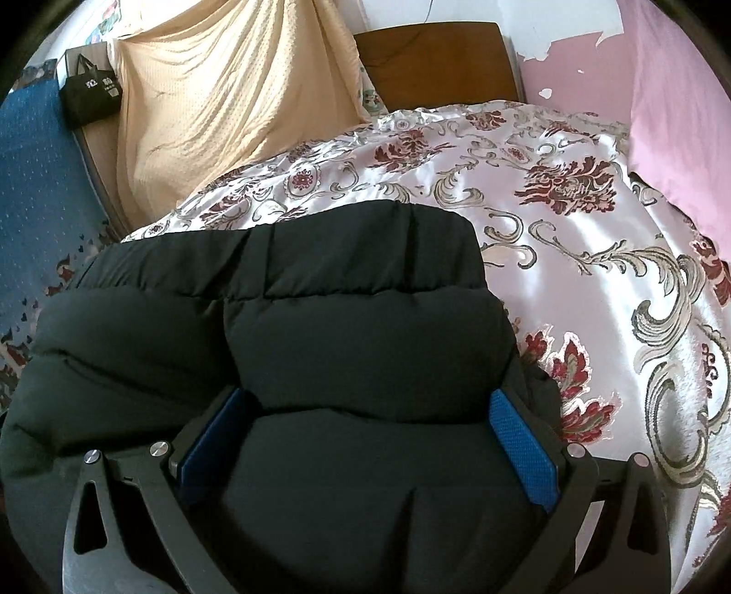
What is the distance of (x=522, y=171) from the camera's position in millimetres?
340

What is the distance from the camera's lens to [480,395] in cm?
10.5

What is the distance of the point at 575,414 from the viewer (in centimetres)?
10.6

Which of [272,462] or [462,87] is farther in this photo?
[462,87]

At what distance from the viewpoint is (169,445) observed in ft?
0.211

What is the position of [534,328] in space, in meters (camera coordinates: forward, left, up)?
(0.152, -0.105, -0.019)

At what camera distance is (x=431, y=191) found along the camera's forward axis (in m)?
0.328

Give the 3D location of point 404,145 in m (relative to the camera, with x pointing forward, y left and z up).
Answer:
(0.489, -0.076, 0.295)

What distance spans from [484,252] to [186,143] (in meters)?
1.125

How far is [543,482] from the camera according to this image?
5.5cm

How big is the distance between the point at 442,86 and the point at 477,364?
139.8 cm

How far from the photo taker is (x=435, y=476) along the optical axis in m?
0.076

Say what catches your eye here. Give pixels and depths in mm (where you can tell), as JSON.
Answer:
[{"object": "open bedspread", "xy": [594, 273], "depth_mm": 163}, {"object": "black bag", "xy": [91, 95]}, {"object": "jacket", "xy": [319, 320], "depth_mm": 123}, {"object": "blue cloth", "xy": [35, 192]}]

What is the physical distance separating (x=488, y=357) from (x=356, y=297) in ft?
0.211

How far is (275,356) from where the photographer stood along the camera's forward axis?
0.391 ft

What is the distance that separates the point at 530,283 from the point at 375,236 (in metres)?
0.123

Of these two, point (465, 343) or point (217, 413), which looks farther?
point (465, 343)

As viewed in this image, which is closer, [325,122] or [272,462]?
[272,462]
